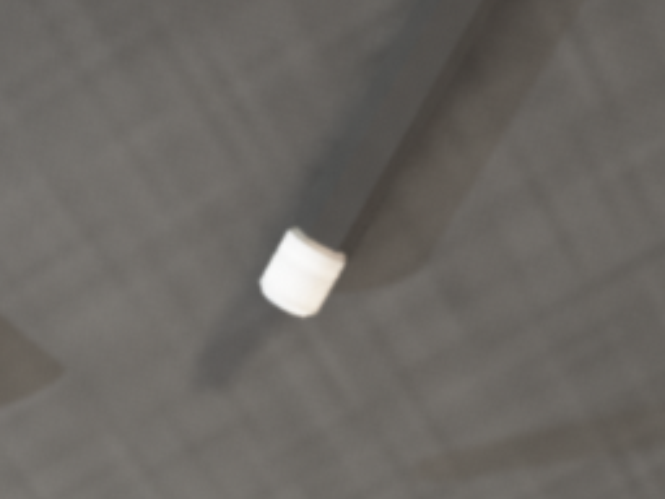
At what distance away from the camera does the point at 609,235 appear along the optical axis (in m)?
0.140

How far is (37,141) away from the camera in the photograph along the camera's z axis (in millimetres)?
136

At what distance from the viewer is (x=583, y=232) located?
140 mm

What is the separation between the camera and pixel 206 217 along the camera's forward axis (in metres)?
0.139
